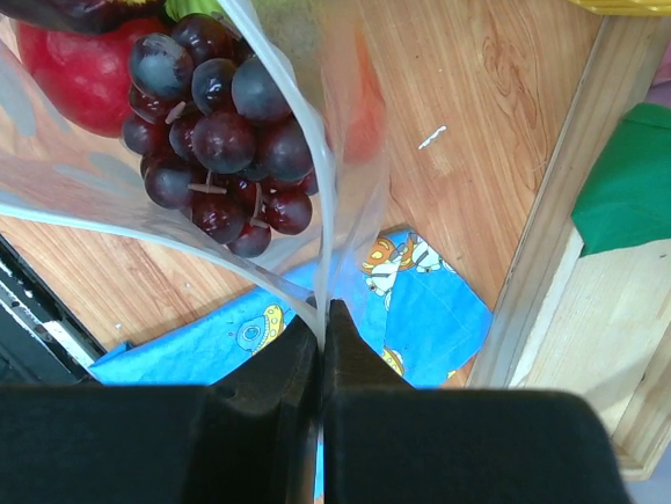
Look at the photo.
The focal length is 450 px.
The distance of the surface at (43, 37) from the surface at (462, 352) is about 37.7 centimetres.
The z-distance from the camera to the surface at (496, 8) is 31.9 centimetres.
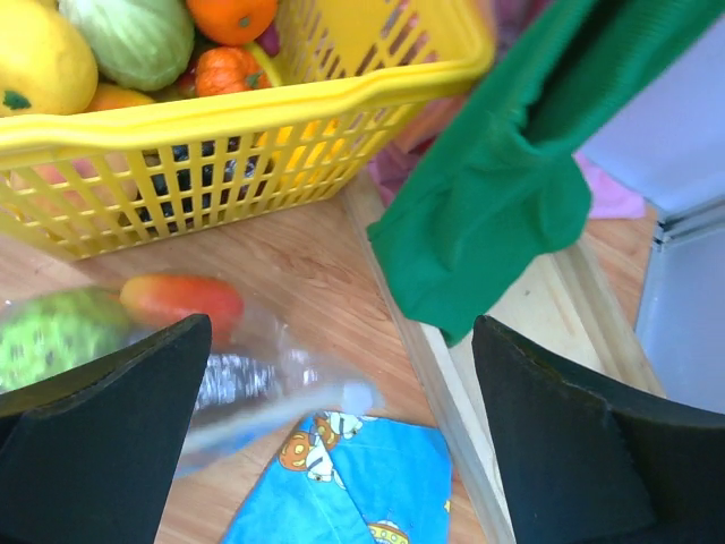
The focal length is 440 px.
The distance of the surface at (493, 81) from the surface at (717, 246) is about 55.6 centimetres.
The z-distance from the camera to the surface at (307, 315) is 42.6 centimetres.
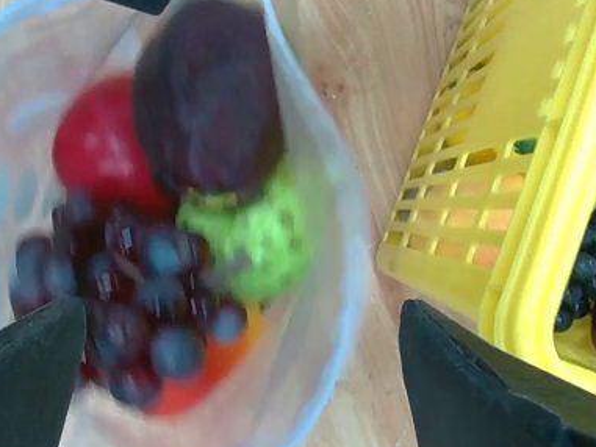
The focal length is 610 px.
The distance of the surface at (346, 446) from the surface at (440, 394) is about 31.9 centimetres.
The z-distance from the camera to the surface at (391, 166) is 42.3 centimetres.
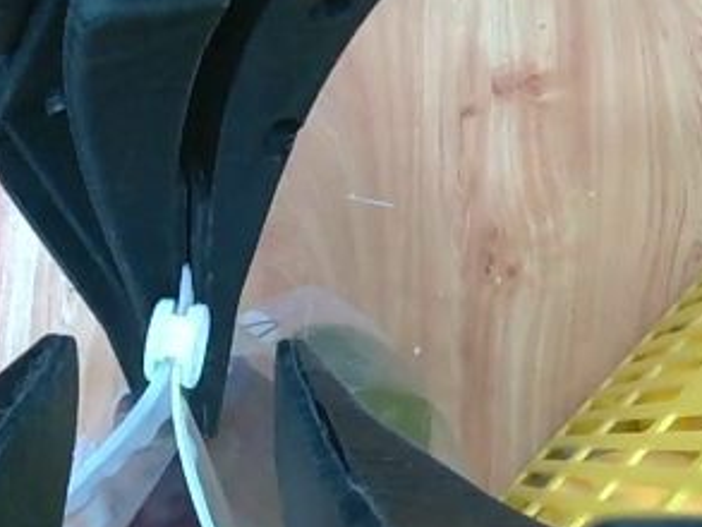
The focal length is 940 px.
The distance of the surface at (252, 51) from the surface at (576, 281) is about 33.5 centimetres.
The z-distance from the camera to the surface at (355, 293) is 42.8 centimetres.
